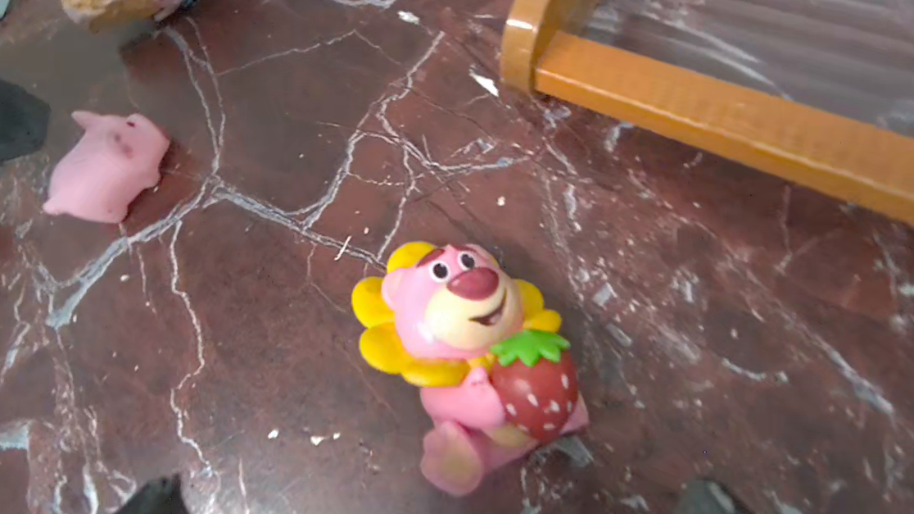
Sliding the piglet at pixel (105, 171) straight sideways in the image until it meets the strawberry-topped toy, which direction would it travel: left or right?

right

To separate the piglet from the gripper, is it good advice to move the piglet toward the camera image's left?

yes

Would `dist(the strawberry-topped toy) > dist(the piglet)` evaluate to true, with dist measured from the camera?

no

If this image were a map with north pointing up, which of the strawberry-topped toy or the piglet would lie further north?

the piglet

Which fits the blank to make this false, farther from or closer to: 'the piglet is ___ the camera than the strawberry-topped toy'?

closer to

